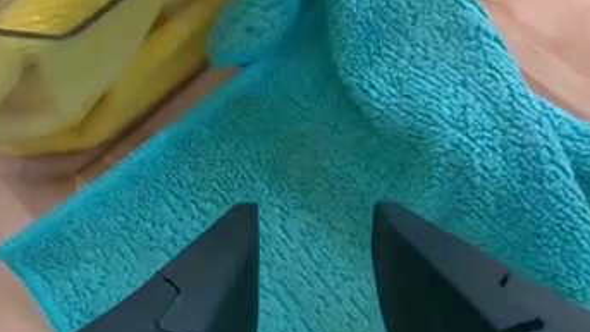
Which is closest to the camera between the spot at x=585, y=331 and the spot at x=582, y=23? Tell me briefly.
It looks like the spot at x=585, y=331 is nearer.
Which is closest to the camera between the spot at x=208, y=105 and the spot at x=16, y=109? Tell me briefly.
It looks like the spot at x=16, y=109 is nearer.
Which is closest to the camera between the spot at x=140, y=320 and the spot at x=368, y=28? Tell me briefly.
It looks like the spot at x=140, y=320 is nearer.
how far away is the spot at x=148, y=26 from the camera in this shot
I need it in mm. Tell me briefly.
179 mm, roughly.
Now find how far the spot at x=140, y=320 is from the spot at x=582, y=23. I need it in mm. Tell me briefly.
Approximately 215 mm.
